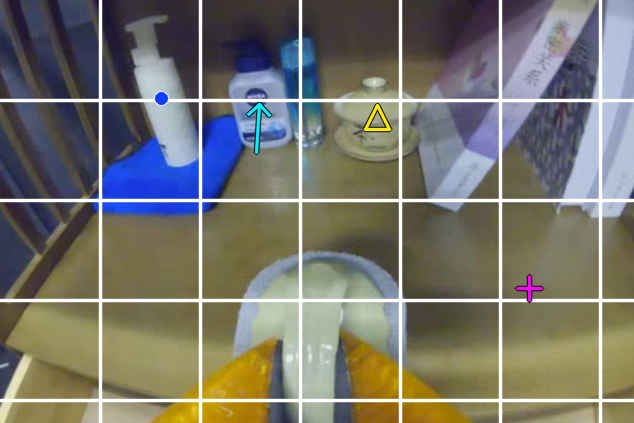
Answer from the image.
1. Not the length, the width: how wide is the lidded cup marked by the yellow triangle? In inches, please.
2.8
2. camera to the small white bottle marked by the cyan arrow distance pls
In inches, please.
16.0
